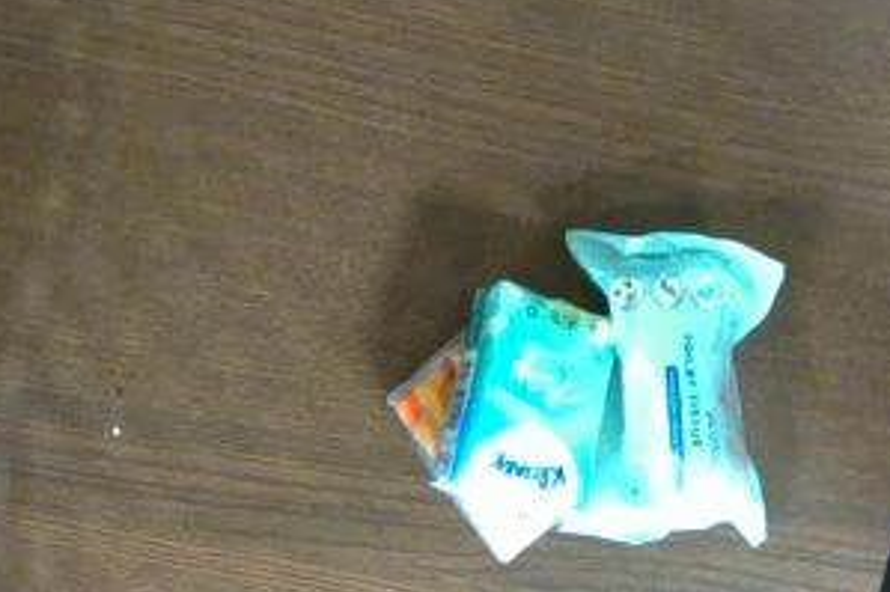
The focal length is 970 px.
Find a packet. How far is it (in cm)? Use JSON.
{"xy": [692, 287], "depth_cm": 35.1}
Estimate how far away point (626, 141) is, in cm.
39.8
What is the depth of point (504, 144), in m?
0.40
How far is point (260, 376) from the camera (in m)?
0.39
